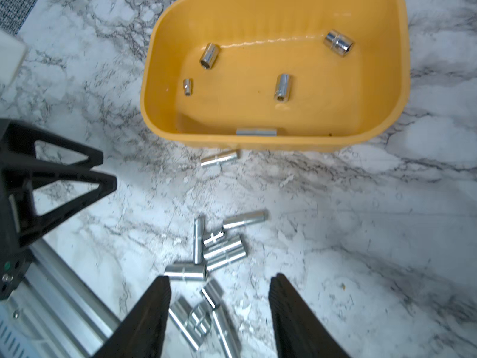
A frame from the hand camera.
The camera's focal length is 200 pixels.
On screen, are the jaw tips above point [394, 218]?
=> no
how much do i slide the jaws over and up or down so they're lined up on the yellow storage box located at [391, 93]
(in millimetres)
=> right: 139 mm and up: 70 mm
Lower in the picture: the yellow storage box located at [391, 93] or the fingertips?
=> the fingertips
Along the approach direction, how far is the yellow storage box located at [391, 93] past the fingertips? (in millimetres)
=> 113 mm
